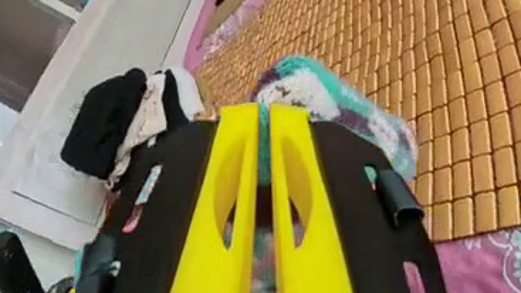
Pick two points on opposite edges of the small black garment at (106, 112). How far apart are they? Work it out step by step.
Actual span ≈ 29.3 cm
Opposite edges: (81, 171), (123, 73)
Span in the image = √((123 − 81)² + (171 − 73)²) = 107 px
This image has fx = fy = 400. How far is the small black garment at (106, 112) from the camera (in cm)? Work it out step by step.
Distance from the camera = focal length × actual span / span in the image = 400 × 29.3 / 107 = 109.5 cm
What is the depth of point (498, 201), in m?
0.330
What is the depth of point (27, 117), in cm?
145.3
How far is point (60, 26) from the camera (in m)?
1.723
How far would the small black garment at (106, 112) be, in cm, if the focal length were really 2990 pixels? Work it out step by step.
Distance from the camera = focal length × actual span / span in the image = 2990 × 29.3 / 107 = 818.8 cm
